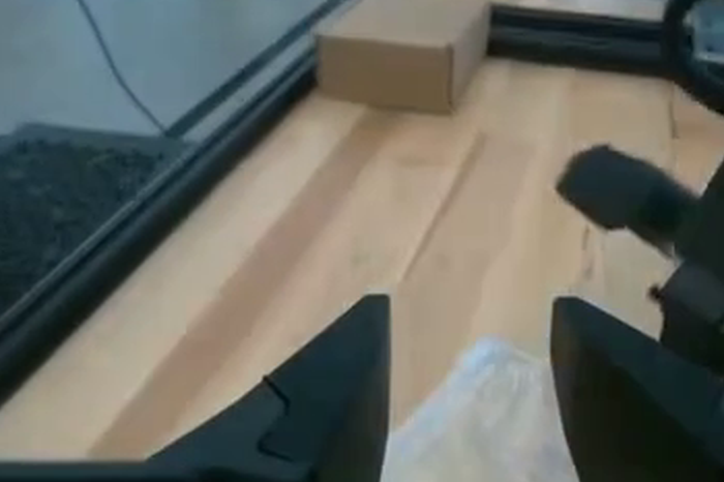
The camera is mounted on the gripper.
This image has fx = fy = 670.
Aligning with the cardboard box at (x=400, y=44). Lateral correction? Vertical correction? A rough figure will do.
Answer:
2 cm left, then 1 cm up.
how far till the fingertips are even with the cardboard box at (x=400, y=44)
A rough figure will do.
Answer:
39 cm.
